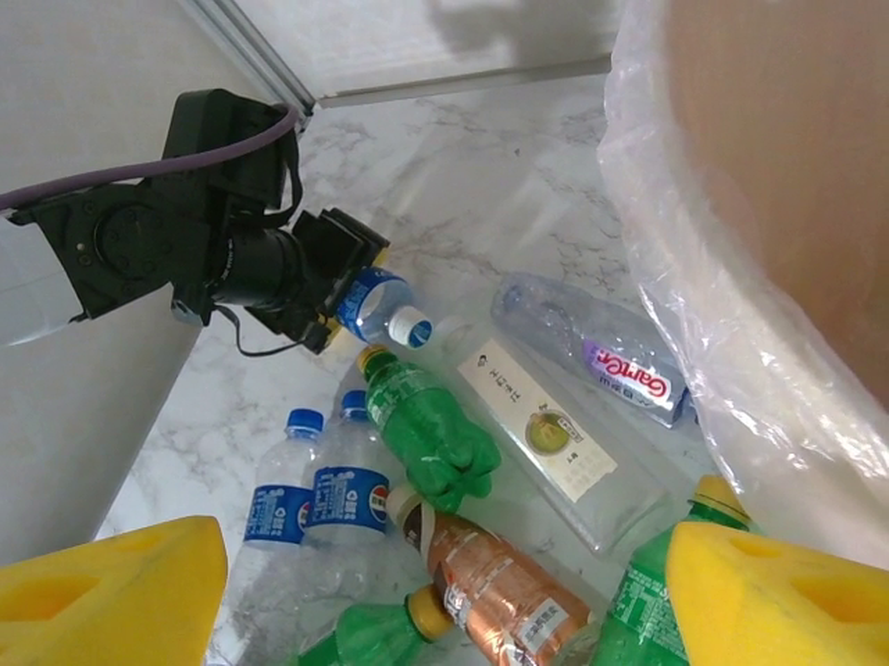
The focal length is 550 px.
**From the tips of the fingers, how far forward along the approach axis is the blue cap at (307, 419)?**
31.8 cm

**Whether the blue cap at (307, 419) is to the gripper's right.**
no

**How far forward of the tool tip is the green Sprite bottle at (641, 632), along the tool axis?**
11.3 cm

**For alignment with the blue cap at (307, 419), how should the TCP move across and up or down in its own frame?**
left 11.9 cm / down 18.3 cm

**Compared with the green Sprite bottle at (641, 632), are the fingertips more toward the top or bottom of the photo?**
top

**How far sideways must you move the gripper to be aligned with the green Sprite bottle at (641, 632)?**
right 9.5 cm

